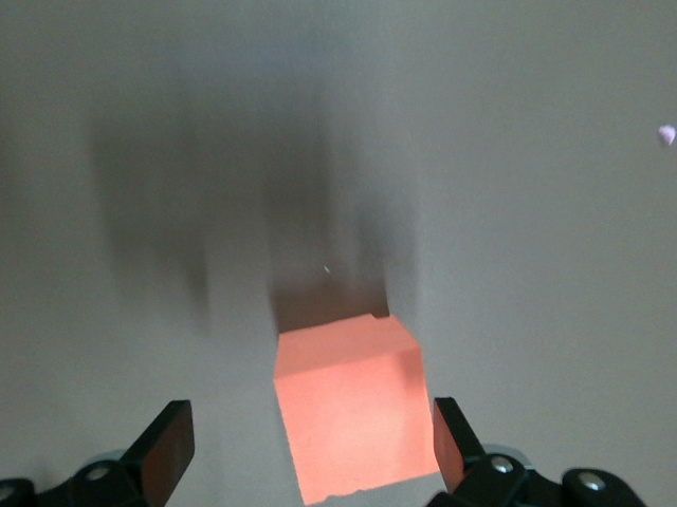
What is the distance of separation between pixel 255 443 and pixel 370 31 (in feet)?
0.749

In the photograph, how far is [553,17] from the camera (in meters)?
0.213

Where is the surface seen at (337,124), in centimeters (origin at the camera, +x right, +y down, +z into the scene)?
(-0.1, -6.7, 21.0)

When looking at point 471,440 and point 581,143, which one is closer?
point 471,440

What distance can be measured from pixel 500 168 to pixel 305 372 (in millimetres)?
148

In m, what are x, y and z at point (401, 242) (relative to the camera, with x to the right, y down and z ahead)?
(0.032, -0.007, 0.220)

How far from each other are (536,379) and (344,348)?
0.126m

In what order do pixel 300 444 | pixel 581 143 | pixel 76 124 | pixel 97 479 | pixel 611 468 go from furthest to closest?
pixel 611 468, pixel 581 143, pixel 76 124, pixel 300 444, pixel 97 479

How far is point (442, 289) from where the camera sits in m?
0.225

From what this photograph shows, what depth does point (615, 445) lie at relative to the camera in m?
0.247

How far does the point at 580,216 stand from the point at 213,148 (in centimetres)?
20.2

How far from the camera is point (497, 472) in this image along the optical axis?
10.1 cm

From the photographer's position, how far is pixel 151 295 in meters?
0.212

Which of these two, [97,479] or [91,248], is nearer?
[97,479]

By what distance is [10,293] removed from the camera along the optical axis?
0.205 meters

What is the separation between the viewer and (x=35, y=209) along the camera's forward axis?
0.202m

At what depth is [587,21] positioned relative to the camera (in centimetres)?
21.5
